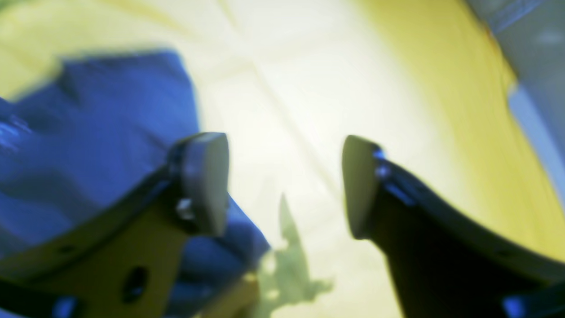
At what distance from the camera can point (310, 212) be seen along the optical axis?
271 mm

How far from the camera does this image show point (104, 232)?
5.9 cm

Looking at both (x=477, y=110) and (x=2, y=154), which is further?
(x=477, y=110)

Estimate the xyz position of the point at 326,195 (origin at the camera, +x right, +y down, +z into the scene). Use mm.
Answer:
(50, 41, 280)

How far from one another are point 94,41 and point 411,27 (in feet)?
1.382

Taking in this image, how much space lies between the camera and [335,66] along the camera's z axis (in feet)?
1.059

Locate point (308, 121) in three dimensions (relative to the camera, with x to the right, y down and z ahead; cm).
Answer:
(3.2, -4.5, 29.5)

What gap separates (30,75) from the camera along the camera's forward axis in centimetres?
23.2

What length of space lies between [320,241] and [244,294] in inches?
3.70

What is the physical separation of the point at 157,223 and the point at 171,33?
27.1 cm

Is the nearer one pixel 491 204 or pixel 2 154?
pixel 2 154

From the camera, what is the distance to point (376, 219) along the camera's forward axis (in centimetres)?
8.4

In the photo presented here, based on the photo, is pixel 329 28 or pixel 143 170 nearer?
pixel 143 170

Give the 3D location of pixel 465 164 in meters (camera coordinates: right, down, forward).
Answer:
(0.259, 0.008, 0.346)

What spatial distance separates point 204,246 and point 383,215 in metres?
0.202

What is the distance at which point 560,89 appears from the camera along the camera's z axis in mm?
409

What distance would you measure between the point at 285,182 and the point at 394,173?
0.197m

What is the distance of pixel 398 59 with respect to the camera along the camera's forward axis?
1.167ft

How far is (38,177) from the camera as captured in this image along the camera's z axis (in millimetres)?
212

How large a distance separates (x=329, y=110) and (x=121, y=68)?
0.232m

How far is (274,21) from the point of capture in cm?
31.4
